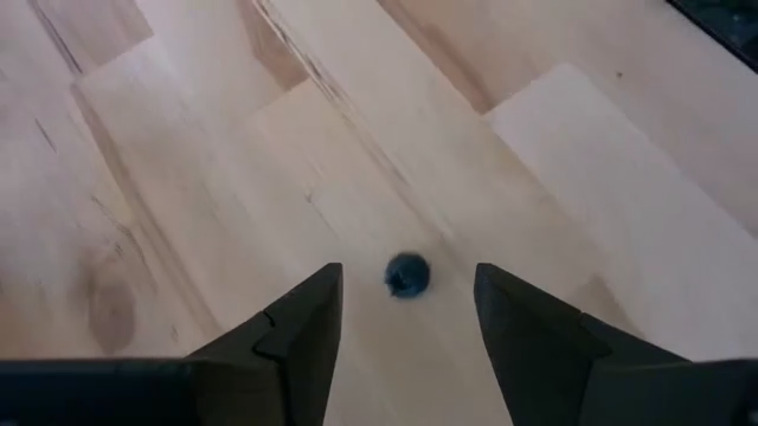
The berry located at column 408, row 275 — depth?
It's about 12.8 centimetres away.

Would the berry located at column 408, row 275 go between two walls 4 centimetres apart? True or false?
true

